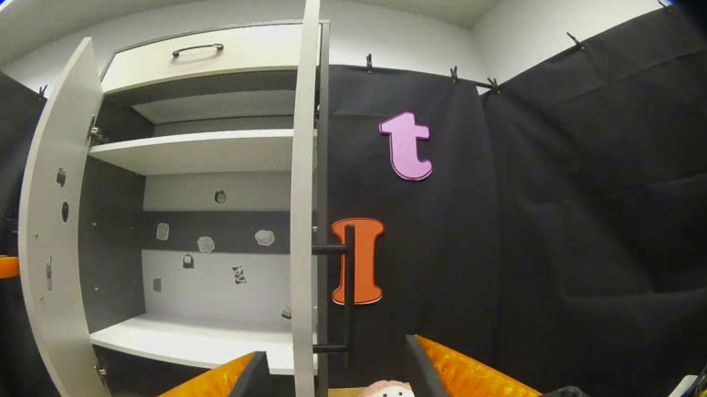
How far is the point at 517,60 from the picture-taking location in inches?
61.44

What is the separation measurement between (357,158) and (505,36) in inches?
72.01

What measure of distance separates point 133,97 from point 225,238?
459 mm

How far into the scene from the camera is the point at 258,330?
592 mm

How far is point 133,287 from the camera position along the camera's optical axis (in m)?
0.562

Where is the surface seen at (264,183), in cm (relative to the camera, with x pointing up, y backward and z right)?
(4.4, -71.2, -22.2)

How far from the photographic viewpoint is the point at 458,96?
1.039 m

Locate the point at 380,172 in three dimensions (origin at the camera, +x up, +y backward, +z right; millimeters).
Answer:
(96, -930, 86)

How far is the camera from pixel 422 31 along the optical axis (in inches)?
74.37

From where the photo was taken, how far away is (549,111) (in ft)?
2.566

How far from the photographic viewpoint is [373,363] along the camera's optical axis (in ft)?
2.714

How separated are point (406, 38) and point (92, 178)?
2110 mm

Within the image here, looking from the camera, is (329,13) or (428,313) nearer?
(428,313)

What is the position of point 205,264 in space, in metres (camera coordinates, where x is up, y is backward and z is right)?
(-0.184, -0.659, -0.376)

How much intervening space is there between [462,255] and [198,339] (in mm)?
808

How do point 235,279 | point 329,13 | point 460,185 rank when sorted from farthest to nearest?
point 329,13 → point 460,185 → point 235,279

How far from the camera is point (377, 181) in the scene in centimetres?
92.3

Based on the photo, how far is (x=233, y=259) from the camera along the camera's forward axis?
26.41 inches

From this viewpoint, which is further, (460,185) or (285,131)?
(460,185)

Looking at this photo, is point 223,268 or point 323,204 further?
point 223,268

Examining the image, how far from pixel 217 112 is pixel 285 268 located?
1.562 ft

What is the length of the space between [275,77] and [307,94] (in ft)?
1.192

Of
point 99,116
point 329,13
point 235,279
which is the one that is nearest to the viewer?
point 99,116
